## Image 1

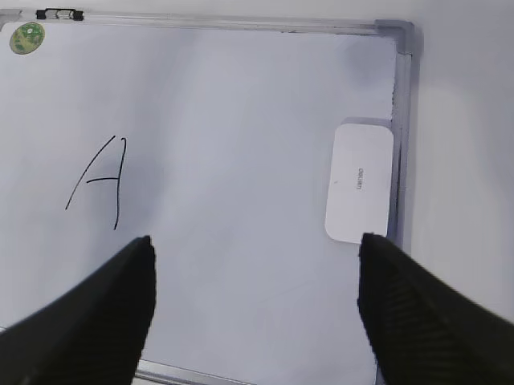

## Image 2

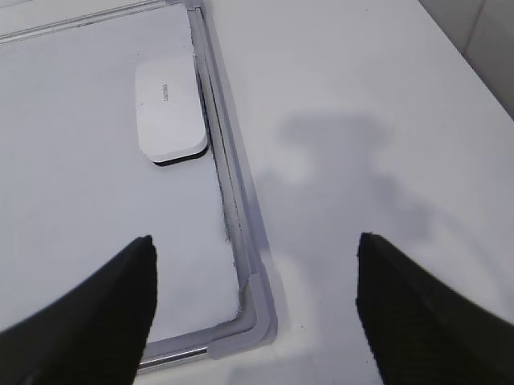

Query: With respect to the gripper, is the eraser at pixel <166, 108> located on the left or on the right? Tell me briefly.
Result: It's left for the eraser at pixel <166, 108>.
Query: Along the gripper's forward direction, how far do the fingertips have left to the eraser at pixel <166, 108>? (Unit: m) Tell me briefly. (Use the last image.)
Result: It's 0.275 m.
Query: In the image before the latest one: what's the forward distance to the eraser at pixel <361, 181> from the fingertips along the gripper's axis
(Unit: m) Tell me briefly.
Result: Estimated 0.284 m.
